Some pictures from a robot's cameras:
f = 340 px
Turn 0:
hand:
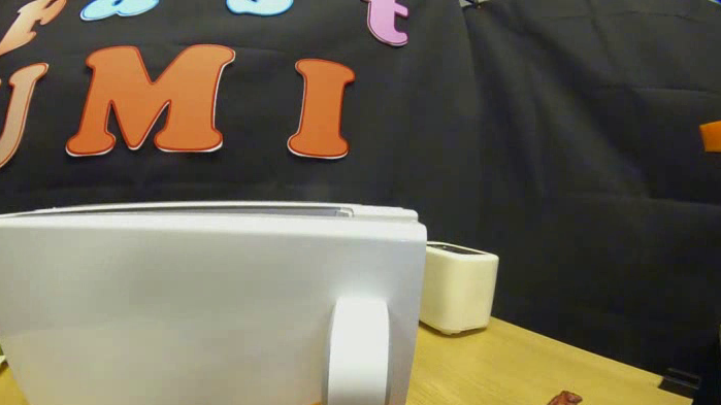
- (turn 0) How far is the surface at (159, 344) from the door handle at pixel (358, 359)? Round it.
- 9 centimeters or so.
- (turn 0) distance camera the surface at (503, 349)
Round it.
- It's 46 centimeters away.
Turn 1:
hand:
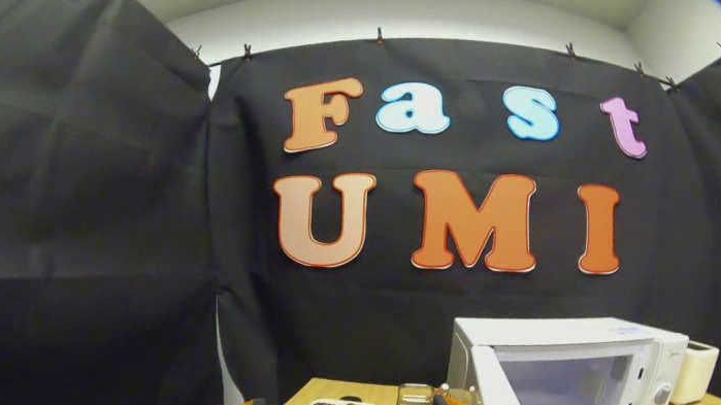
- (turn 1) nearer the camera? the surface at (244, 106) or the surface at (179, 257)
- The surface at (179, 257) is closest.
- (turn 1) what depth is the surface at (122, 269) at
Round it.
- It's roughly 63 centimeters from the lens.
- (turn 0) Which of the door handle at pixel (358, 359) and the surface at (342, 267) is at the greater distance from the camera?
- That would be the surface at (342, 267).
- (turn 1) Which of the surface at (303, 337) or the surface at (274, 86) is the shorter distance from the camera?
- The surface at (303, 337), I think.
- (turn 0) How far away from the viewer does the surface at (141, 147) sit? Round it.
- 61 centimeters.
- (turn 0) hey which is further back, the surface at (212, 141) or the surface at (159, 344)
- The surface at (212, 141) is deeper.
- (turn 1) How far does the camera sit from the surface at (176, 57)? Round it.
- Roughly 102 centimeters from the viewpoint.
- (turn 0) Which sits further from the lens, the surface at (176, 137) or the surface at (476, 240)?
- The surface at (476, 240) lies farther out.
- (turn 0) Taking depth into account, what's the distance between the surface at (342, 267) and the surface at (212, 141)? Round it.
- ~69 centimeters
